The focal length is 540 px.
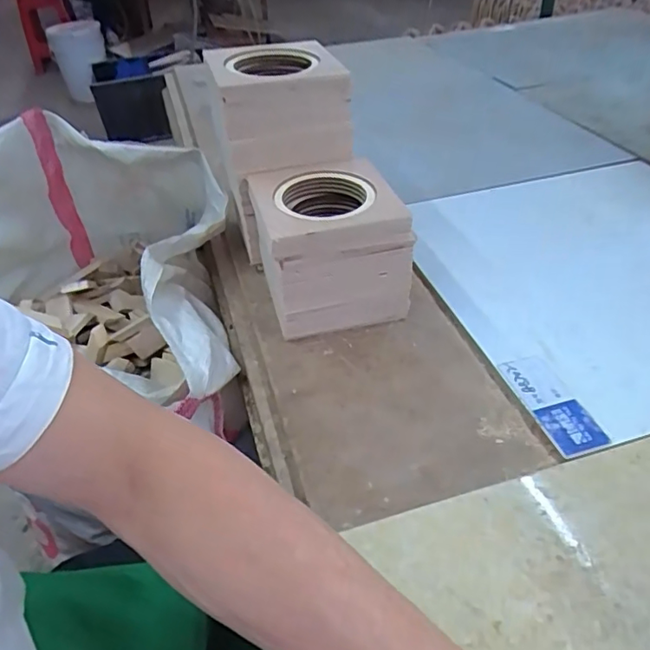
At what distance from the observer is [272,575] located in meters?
0.247

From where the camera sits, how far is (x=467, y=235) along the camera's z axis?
655 mm

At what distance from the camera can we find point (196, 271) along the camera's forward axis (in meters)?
0.663

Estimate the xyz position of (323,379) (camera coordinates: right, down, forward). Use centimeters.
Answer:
(-0.1, 4.9, 48.9)

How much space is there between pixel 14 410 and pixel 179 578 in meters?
0.113

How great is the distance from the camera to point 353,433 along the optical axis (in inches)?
17.35

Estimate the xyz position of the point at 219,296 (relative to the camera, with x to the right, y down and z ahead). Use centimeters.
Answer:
(-12.5, -3.3, 64.4)

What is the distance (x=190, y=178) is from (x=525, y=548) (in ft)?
1.896

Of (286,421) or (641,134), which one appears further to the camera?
(641,134)

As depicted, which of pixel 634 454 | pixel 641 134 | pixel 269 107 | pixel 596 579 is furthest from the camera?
pixel 641 134

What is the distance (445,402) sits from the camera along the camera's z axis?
1.487 feet

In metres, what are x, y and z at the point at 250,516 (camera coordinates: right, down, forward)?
(-0.036, 0.091, 0.257)

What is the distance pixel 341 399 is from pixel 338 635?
24.4 cm

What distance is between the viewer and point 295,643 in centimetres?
24.1

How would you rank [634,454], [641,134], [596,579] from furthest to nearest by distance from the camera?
1. [641,134]
2. [634,454]
3. [596,579]

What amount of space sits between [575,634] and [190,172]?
2.045ft

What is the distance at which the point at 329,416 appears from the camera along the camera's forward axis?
0.455 metres

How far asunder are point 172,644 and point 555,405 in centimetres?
36.0

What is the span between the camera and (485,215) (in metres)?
0.679

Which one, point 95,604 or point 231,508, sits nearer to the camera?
point 231,508

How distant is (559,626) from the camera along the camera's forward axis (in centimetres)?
31.2

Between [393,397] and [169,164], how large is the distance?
41.7cm

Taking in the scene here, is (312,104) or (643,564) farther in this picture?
(312,104)
